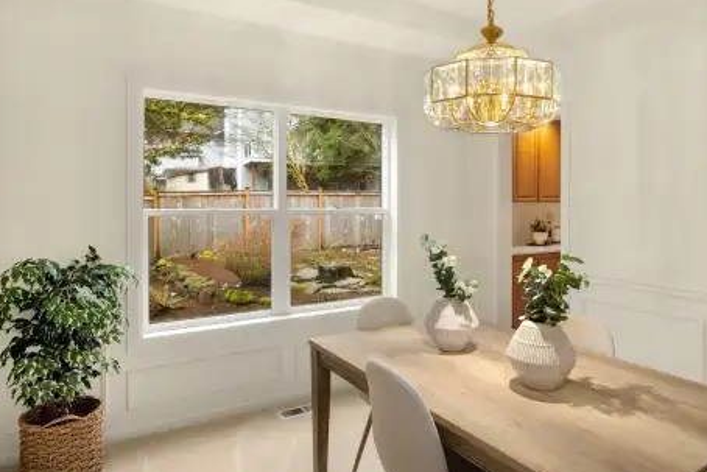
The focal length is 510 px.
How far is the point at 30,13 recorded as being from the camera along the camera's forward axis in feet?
9.03

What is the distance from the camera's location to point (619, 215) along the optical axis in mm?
3228

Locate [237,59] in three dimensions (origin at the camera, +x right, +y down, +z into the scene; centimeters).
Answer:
(-72, -111, 328)

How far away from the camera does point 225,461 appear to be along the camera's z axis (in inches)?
108

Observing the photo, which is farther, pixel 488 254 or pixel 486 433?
pixel 488 254

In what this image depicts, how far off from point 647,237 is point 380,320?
5.94 feet

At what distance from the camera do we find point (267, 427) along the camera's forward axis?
313cm

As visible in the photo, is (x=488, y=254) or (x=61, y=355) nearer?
(x=61, y=355)

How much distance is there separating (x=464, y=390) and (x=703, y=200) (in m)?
2.06

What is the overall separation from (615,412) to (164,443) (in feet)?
8.06

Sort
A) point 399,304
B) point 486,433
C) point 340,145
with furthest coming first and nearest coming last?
point 340,145
point 399,304
point 486,433

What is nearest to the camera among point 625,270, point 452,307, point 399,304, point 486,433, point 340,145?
point 486,433

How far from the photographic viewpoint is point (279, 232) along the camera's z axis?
3564 mm

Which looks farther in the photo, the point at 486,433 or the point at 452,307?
the point at 452,307

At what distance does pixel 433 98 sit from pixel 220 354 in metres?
2.18

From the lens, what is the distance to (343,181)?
3819 millimetres

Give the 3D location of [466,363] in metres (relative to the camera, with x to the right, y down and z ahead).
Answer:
(0.44, 0.50, 1.96)

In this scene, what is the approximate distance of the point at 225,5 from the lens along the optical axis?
9.80 ft

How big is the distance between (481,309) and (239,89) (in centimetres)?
263

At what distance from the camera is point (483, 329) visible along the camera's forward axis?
240cm

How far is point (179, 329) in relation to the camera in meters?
3.27

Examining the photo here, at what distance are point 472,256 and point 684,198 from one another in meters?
1.72

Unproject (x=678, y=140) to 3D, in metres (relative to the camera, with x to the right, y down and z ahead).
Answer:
(1.93, -0.56, 2.85)
